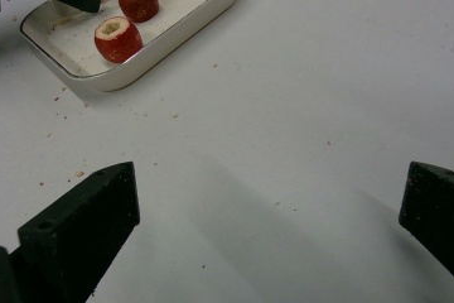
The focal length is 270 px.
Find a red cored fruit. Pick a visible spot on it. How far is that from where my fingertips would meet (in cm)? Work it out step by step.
Where the fingertips would meet: pixel (264, 172), depth ≈ 11.2 cm
Red cored fruit: pixel (117, 38), depth ≈ 17.9 cm
Forward = object depth − fingertip depth = 17.9 − 11.2 = 6.7 cm
Right of the fingertips ≈ -9.1 cm
Down from the fingertips ≈ -8.3 cm
Distance = √(forward² + right² + down²) = √(6.7² + (-9.1)² + (-8.3)²) = 14.0 cm
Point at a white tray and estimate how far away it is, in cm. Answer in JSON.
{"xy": [58, 28], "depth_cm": 24.4}
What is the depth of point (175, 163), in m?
0.141
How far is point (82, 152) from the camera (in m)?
0.158
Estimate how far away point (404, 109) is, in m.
0.131
